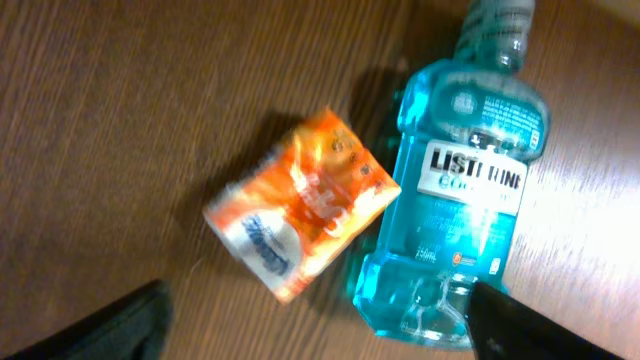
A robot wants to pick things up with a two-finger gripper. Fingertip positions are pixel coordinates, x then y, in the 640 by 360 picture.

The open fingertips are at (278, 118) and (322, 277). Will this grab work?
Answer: Yes

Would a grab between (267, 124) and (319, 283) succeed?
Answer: Yes

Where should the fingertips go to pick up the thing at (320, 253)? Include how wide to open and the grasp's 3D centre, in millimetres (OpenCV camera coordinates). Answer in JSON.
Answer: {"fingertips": [[242, 143], [348, 253]], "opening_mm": 78, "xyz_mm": [-10, 11, 163]}

